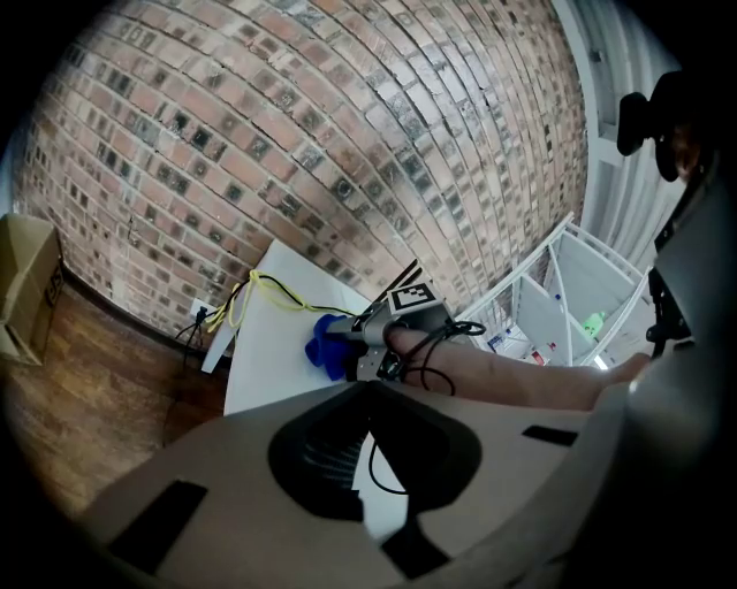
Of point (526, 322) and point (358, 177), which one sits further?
point (526, 322)

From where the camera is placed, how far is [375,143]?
1.153 feet

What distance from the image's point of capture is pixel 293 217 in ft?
1.373

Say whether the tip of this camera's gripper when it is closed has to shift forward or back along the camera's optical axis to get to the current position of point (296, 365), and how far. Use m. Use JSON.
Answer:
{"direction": "forward", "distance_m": 0.130}

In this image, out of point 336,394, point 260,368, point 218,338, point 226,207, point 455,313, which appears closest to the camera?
point 336,394

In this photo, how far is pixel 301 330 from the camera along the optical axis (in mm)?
296

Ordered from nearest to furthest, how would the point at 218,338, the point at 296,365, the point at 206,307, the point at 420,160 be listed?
1. the point at 296,365
2. the point at 420,160
3. the point at 206,307
4. the point at 218,338

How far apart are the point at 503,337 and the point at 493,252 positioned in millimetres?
706

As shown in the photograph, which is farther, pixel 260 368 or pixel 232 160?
pixel 232 160

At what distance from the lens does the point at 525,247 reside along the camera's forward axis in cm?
78.4

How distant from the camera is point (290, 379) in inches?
8.49

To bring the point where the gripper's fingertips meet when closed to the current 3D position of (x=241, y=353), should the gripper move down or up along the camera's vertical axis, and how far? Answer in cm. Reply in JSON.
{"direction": "down", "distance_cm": 2.7}

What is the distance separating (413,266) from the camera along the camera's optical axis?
373mm

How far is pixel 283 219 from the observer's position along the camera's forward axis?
0.412m

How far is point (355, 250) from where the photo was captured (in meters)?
0.534

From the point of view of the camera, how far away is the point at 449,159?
412mm

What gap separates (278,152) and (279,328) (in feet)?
1.270

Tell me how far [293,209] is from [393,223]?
0.957 ft

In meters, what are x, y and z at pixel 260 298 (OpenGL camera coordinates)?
(-0.181, -0.014, -0.267)

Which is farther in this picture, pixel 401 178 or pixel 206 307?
pixel 206 307

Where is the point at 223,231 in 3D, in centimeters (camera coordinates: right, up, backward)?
(-38.6, 15.8, -37.6)

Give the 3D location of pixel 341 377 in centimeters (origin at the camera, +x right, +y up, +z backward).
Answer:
(-4.4, -15.2, -27.7)

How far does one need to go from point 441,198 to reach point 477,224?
0.227 meters

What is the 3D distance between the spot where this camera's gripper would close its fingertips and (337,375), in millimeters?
193

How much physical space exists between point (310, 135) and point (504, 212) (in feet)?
2.537

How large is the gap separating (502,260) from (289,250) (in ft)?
3.309

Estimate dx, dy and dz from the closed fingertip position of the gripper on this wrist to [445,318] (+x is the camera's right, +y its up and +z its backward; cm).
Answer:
(8.9, 1.9, -9.3)
